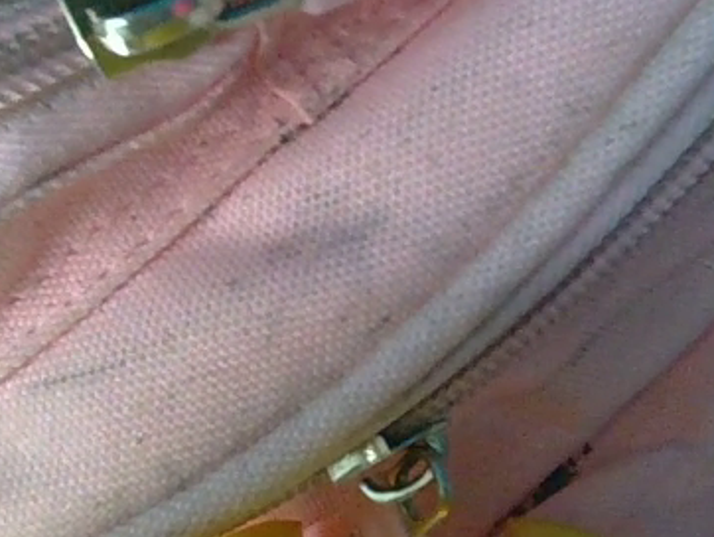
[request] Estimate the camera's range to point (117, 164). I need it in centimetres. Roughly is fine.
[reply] 7
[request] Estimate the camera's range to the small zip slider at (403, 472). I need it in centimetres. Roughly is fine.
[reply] 9
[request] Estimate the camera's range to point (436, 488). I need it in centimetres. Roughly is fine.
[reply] 8
